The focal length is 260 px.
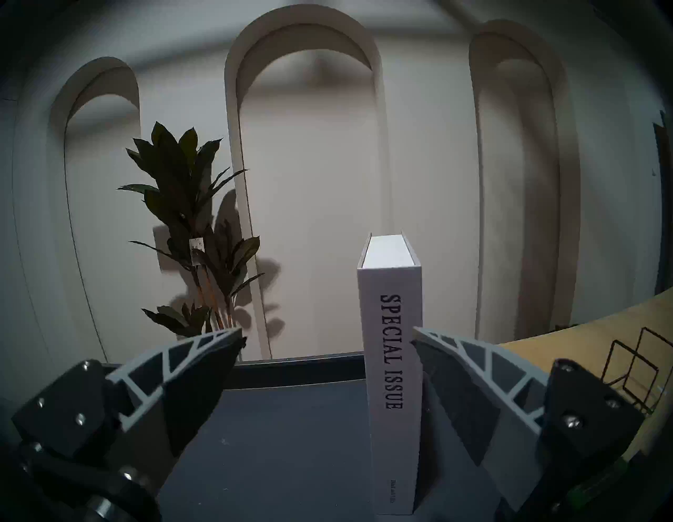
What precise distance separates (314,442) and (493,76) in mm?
2052

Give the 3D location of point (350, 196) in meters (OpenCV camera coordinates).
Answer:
(0.108, -0.371, 1.496)

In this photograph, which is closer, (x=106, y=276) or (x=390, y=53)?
(x=390, y=53)

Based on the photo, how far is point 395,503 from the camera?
215 mm

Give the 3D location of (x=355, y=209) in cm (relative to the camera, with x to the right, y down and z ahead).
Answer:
(14.0, -29.8, 151.2)

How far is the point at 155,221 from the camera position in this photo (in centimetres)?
129.4

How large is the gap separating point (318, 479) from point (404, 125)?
55.90 inches

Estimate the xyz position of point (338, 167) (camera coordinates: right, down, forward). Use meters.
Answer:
(0.037, -0.533, 1.460)

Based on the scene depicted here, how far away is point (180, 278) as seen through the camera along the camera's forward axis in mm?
1361

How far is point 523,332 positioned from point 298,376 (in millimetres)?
2005

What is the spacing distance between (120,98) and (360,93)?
1.486 metres

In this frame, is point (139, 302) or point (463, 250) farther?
point (139, 302)

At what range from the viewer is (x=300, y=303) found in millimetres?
1629

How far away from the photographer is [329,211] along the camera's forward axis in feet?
4.958

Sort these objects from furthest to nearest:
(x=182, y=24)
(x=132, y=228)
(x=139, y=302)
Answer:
(x=139, y=302)
(x=132, y=228)
(x=182, y=24)

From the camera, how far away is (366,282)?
16.4 cm

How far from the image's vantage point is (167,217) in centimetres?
105.0

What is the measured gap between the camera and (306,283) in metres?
1.603

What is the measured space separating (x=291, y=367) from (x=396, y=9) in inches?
67.36

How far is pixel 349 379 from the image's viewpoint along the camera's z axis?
1.441 feet

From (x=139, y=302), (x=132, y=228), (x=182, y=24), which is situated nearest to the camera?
(x=182, y=24)

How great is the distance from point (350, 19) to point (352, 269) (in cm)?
138.6
